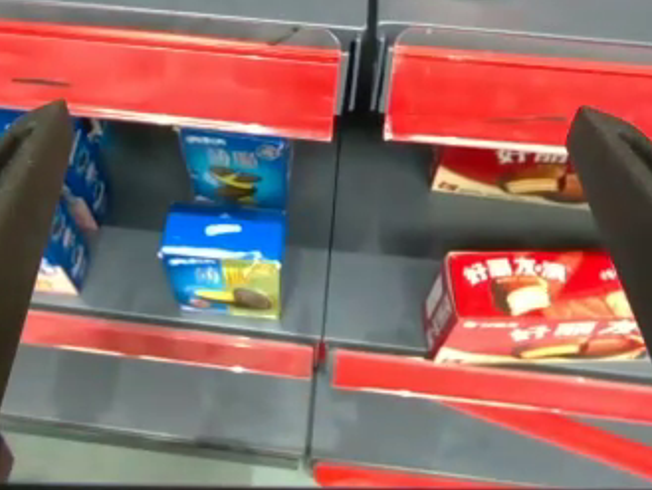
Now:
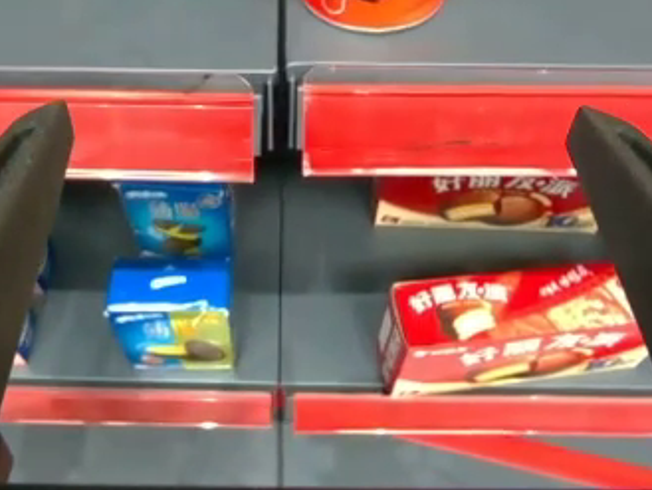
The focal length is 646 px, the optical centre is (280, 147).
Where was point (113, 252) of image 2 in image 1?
[171, 195]
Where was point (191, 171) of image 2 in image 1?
[265, 125]
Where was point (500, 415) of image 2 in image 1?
[542, 393]
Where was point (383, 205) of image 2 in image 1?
[442, 171]
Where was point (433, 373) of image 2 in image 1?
[479, 345]
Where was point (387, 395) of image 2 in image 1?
[429, 361]
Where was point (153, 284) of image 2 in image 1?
[208, 230]
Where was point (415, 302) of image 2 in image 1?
[469, 273]
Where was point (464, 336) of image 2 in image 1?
[517, 312]
